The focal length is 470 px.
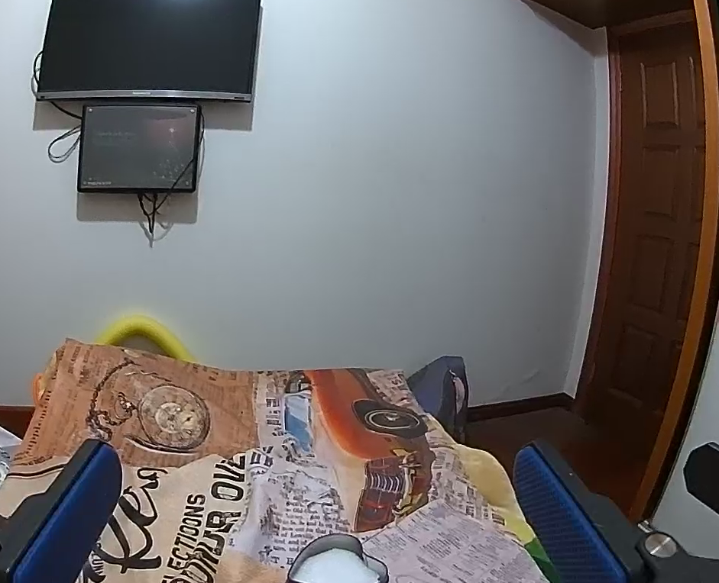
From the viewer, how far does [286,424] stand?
2.918 feet

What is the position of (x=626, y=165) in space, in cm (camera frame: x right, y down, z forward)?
(128.8, -60.5, 193.4)

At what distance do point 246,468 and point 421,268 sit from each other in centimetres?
136.9

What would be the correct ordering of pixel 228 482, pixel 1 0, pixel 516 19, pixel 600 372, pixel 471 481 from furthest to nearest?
pixel 600 372
pixel 516 19
pixel 1 0
pixel 471 481
pixel 228 482

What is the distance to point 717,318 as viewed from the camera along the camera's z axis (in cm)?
101.8

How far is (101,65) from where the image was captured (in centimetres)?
121.2

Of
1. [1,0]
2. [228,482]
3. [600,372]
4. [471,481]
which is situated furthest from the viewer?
[600,372]

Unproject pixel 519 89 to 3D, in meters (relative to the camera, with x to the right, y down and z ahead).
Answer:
(0.729, -0.900, 1.880)

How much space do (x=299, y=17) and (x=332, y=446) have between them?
4.758ft

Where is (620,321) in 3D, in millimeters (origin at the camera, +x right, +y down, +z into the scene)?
(1244, 130, 1989)

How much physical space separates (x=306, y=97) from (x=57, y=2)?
958mm

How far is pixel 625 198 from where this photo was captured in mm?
1959

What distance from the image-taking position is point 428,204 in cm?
181.3

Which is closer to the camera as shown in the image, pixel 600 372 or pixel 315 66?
pixel 315 66

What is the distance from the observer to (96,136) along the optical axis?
1.252 meters

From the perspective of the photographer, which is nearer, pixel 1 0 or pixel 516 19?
pixel 1 0

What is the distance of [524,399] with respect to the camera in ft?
7.368

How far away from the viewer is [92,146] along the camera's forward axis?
4.113 ft

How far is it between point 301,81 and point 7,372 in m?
1.493

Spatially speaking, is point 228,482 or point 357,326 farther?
point 357,326

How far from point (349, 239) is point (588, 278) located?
1.307 m

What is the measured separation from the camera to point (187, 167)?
138.9cm

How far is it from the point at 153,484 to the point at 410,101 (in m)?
1.607
